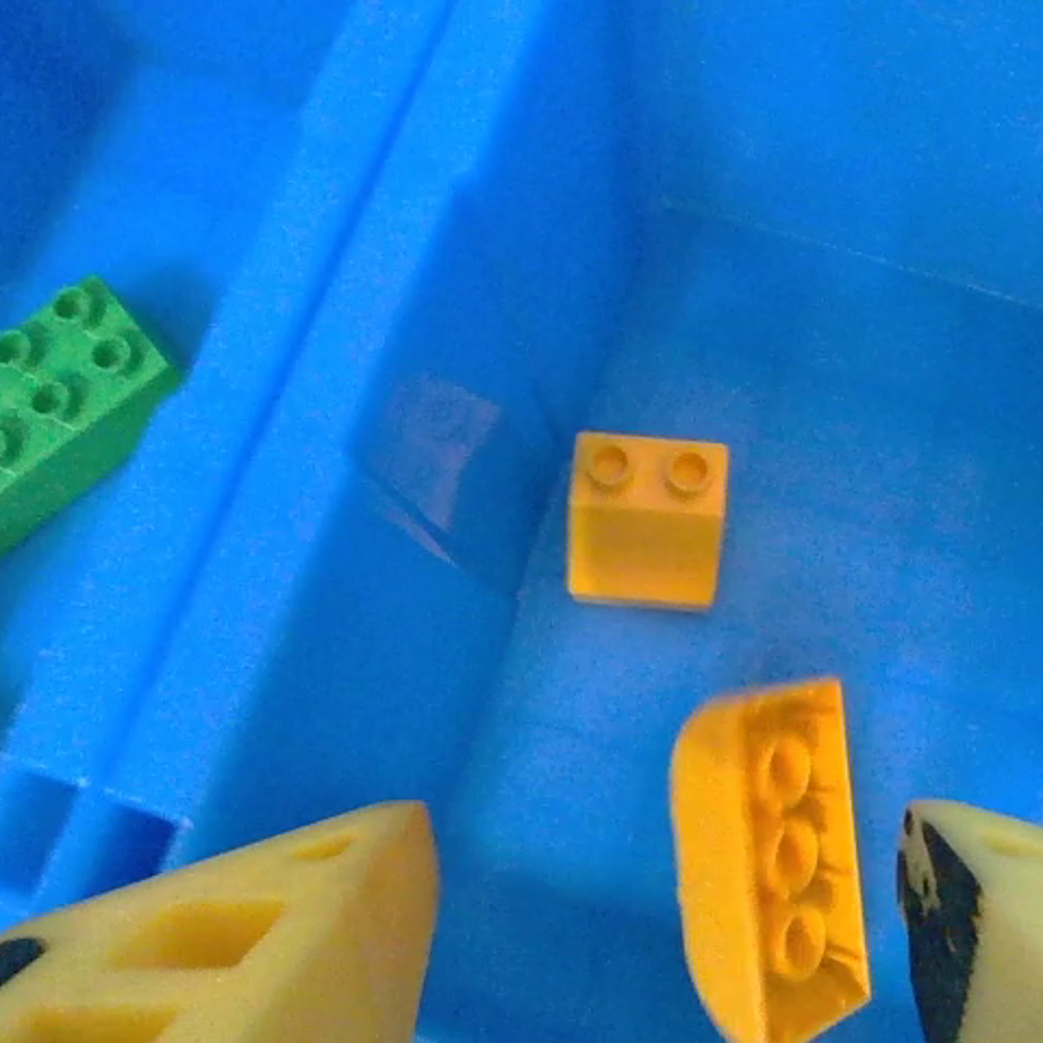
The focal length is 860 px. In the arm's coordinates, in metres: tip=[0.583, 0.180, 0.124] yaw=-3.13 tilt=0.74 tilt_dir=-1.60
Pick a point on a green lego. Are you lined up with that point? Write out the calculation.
Green lego: pixel (66, 390)
Going straight down, the gripper lands at: (649, 809)
Offset right in the image ≈ -0.126 m
Offset up in the image ≈ 0.089 m
Image right, in the arm's axes = (cos(yaw), sin(yaw)) = (cos(-3.13), sin(-3.13)) = (-1.000, -0.012)
Image up, in the arm's axes = (-sin(yaw), cos(yaw)) = (0.012, -1.000)
Move = offset right × image right + offset up × image up = -0.126 × (-1.000, -0.012) + 0.089 × (0.012, -1.000) = (0.127, -0.087) m
Goal = tip + move = (0.583, 0.180) + (0.127, -0.087) = (0.710, 0.093) m
Distance to move = √(0.127² + (-0.087)²) = 0.154 m
Lined up (within 0.02 m)? 0.154 ≥ 0.02, so no
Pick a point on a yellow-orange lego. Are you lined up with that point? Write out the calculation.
Yellow-orange lego: pixel (761, 776)
Going straight down, the gripper lands at: (649, 809)
Offset right in the image ≈ 0.020 m
Offset up in the image ≈ 0.007 m
Image right, in the arm's axes = (cos(yaw), sin(yaw)) = (cos(-3.13), sin(-3.13)) = (-1.000, -0.012)
Image up, in the arm's axes = (-sin(yaw), cos(yaw)) = (0.012, -1.000)
Move = offset right × image right + offset up × image up = 0.020 × (-1.000, -0.012) + 0.007 × (0.012, -1.000) = (-0.020, -0.007) m
Goal = tip + move = (0.583, 0.180) + (-0.020, -0.007) = (0.563, 0.173) m
Distance to move = √((-0.020)² + (-0.007)²) = 0.021 m
Lined up (within 0.02 m)? 0.021 ≥ 0.02, so no
